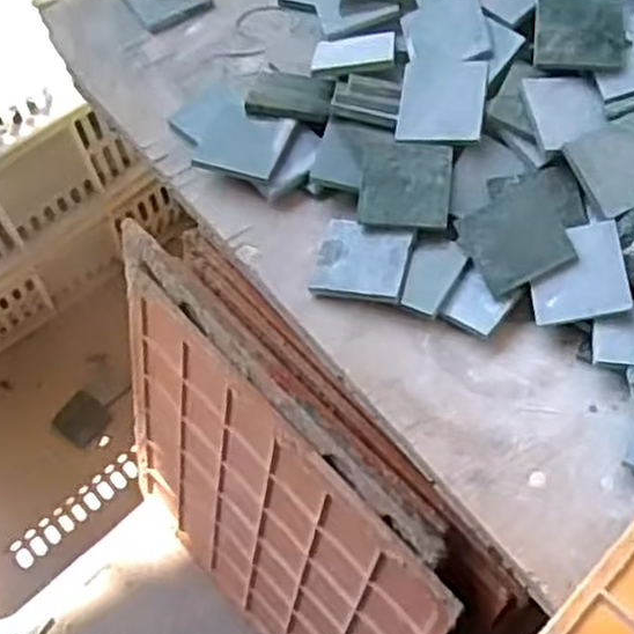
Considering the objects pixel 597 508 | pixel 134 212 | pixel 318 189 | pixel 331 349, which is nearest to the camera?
pixel 597 508

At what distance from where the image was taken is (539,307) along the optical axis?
436 millimetres

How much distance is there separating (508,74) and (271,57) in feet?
0.510

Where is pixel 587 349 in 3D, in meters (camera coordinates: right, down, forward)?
(0.139, 0.017, 0.434)

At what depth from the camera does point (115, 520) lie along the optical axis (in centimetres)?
91.8

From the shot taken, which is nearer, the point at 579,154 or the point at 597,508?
the point at 597,508

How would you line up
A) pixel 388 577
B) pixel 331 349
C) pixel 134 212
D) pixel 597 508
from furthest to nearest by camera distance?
pixel 134 212 → pixel 388 577 → pixel 331 349 → pixel 597 508

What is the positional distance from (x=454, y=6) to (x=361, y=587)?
0.391 metres

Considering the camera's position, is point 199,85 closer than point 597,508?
No

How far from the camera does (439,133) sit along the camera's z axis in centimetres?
47.1

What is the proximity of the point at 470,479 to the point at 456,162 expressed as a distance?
176mm

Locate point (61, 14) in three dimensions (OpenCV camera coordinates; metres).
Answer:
(-0.162, -0.193, 0.557)

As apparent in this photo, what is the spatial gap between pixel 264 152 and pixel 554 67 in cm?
17.0

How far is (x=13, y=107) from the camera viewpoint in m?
0.736

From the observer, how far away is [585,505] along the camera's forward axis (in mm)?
402

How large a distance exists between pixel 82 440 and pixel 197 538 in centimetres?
18.7

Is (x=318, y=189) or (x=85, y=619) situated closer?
(x=318, y=189)

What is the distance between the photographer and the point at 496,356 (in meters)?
0.443

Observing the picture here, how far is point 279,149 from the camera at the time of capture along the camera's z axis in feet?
1.602

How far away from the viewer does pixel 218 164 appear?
489 millimetres

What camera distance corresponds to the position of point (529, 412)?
16.79 inches

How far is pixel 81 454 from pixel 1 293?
0.189 meters

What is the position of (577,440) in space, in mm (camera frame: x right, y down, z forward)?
(129, 61, 417)
